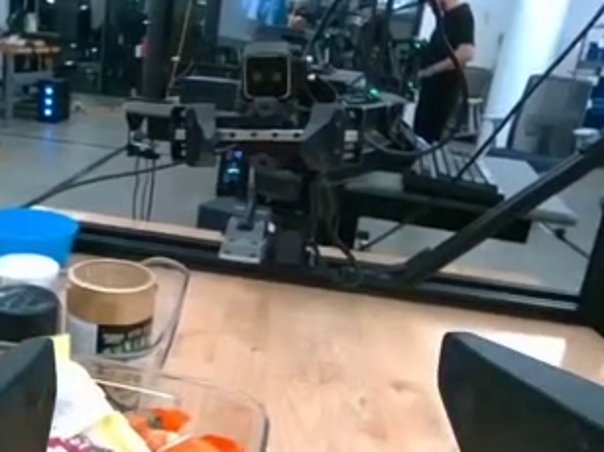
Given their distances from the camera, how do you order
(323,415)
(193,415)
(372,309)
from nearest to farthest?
(193,415), (323,415), (372,309)

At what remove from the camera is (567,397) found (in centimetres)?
8.5

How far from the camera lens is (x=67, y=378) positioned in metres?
0.280

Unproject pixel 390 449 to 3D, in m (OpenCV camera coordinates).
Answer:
(0.062, 0.163, 0.478)

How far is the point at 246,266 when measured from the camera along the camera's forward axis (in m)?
0.772

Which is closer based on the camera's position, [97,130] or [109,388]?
[109,388]

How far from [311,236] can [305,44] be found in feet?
0.769

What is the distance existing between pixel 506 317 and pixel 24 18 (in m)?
5.158

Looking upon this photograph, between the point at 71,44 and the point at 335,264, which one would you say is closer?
the point at 335,264

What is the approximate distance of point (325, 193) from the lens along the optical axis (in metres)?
0.764

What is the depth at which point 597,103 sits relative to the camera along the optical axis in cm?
506.4

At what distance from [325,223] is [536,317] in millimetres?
266

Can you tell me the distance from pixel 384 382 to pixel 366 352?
0.055 meters

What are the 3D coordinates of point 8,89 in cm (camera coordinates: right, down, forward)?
(-249.4, -117.9, 513.1)

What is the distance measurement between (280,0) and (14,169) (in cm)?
352.6

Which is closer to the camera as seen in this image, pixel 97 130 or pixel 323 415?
pixel 323 415

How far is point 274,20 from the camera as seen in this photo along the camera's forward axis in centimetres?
145.9

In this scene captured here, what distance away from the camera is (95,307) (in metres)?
0.381

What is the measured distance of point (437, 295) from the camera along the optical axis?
790 mm

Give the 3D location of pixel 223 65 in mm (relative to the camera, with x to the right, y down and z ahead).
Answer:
(-145, -291, 1159)

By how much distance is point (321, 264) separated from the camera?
2.615ft

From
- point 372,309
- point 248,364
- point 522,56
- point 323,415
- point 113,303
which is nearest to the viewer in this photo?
point 113,303

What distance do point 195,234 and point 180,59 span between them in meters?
0.469
